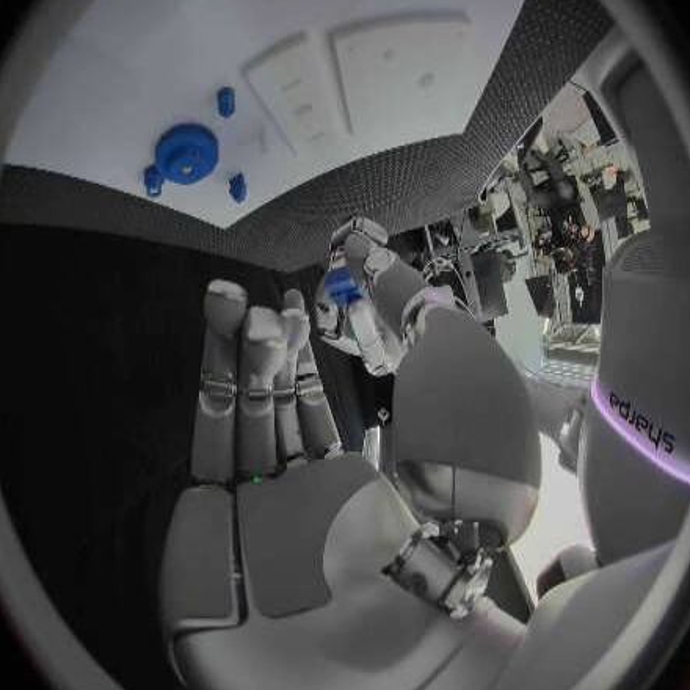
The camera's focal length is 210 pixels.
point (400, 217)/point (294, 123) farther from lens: point (400, 217)
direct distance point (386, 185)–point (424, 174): 2.8 in
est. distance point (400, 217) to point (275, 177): 14.5 in
